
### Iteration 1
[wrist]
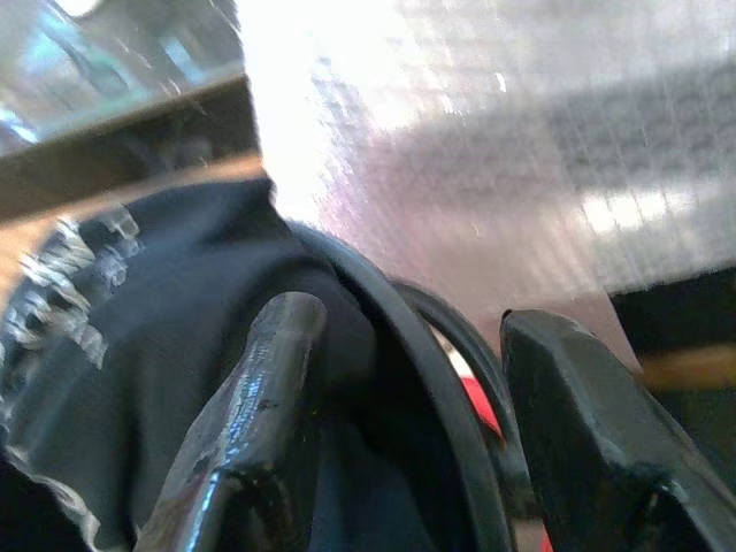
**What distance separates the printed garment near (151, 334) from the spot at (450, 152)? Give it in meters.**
0.123 m

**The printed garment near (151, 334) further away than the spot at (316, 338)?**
Yes

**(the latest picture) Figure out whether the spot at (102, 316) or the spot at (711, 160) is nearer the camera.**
The spot at (102, 316)

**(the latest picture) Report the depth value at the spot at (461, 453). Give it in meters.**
0.130 m


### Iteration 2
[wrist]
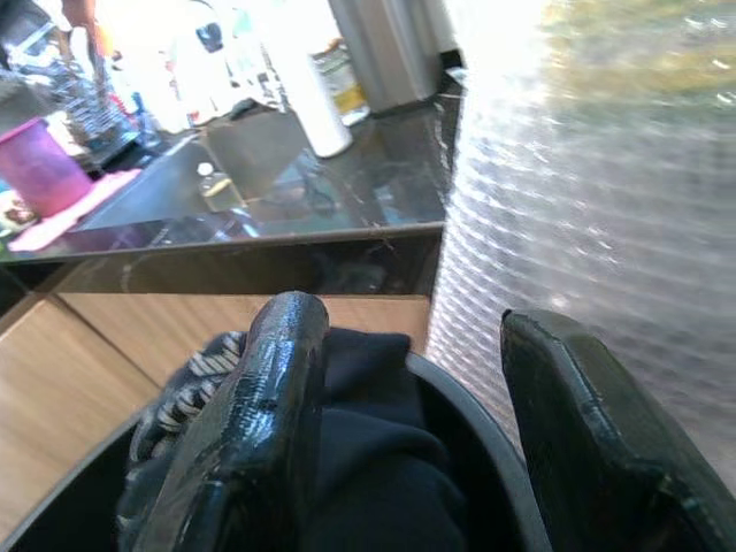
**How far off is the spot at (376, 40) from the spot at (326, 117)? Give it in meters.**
0.120 m

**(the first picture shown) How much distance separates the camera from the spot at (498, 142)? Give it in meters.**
0.173 m

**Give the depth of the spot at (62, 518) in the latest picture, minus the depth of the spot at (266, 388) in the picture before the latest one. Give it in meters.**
0.188 m

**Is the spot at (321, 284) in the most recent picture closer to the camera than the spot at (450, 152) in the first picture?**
No

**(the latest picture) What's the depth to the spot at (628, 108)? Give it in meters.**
0.134 m

